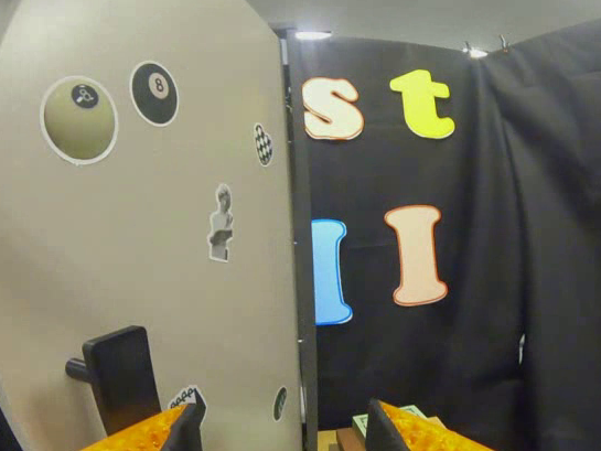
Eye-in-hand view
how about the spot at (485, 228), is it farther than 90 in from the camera no
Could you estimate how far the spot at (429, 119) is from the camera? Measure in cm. 99.8 cm
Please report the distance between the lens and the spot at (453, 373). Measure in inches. 35.9 in
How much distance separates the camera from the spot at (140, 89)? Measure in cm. 18.0 cm
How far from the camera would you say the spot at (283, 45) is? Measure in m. 0.410 m
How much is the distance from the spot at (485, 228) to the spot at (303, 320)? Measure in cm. 77.8 cm
